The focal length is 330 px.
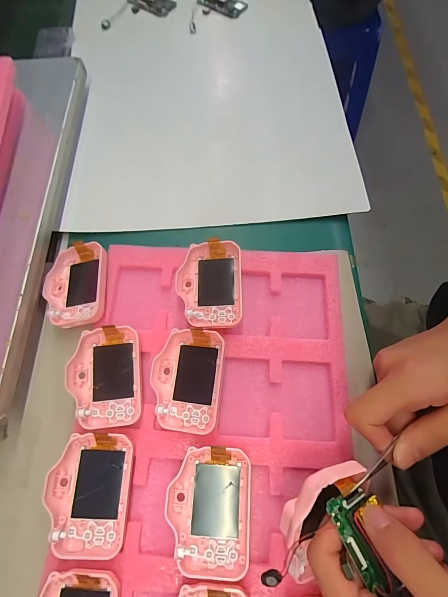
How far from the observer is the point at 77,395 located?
27.8 cm

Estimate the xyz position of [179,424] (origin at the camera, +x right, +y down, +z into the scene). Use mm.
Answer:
(-37, 106, 275)

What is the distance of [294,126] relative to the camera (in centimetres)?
86.6

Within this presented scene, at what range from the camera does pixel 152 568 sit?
0.769 feet

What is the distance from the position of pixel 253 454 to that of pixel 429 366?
146 millimetres

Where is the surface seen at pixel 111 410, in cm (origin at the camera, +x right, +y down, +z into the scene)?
(-9.5, 9.5, 27.6)

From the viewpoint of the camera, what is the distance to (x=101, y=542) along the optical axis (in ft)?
0.786

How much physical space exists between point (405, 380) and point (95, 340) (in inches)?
9.77

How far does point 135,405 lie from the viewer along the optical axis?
27.8 cm

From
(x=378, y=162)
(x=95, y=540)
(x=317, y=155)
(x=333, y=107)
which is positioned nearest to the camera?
(x=95, y=540)

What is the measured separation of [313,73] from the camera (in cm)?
75.3

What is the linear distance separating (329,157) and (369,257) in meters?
0.369

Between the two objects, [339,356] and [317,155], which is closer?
[339,356]

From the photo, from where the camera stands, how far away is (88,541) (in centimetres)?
24.0

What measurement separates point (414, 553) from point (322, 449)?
3.73 inches

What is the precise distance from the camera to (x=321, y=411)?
0.285 meters

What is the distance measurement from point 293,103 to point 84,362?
2.524 feet

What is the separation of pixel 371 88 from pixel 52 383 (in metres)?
1.318

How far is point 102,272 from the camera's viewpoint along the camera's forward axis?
1.077 feet

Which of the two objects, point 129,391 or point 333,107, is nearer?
point 129,391

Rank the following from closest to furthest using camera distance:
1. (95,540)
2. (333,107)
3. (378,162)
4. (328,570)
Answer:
(328,570) < (95,540) < (333,107) < (378,162)

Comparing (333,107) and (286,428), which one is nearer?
(286,428)

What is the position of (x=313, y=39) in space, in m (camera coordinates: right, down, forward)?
(0.173, -0.497, 0.666)
